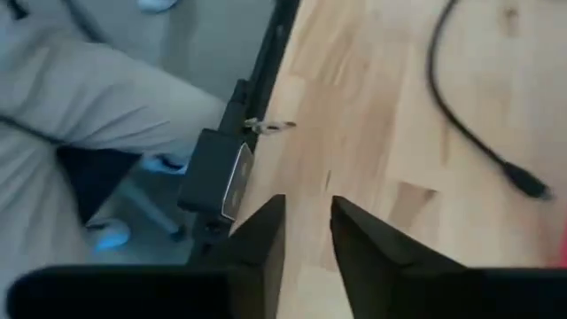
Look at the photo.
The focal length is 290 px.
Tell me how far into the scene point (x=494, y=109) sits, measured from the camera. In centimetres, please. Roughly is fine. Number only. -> 23
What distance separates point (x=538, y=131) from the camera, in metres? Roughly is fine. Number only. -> 0.22
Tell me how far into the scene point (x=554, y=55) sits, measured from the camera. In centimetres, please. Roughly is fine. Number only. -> 24
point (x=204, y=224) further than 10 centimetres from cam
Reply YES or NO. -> YES
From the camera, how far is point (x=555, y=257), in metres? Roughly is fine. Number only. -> 0.20
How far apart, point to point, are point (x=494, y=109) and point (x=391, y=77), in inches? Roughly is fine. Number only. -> 3
